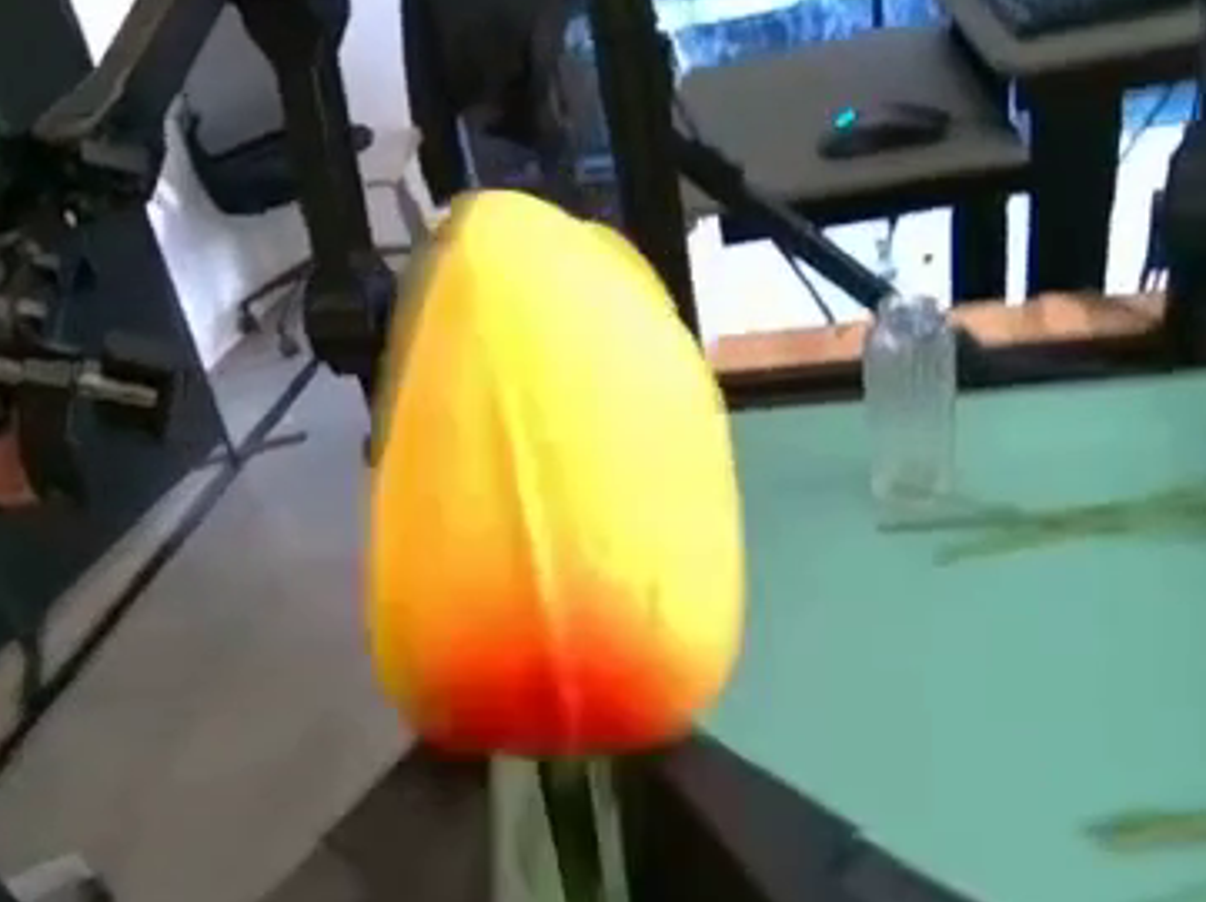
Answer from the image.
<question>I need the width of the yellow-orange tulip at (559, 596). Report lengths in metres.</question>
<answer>0.031 m.</answer>
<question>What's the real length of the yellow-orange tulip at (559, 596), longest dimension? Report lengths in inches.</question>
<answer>1.9 in.</answer>
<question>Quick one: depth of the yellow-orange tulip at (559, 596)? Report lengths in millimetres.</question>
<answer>86 mm.</answer>
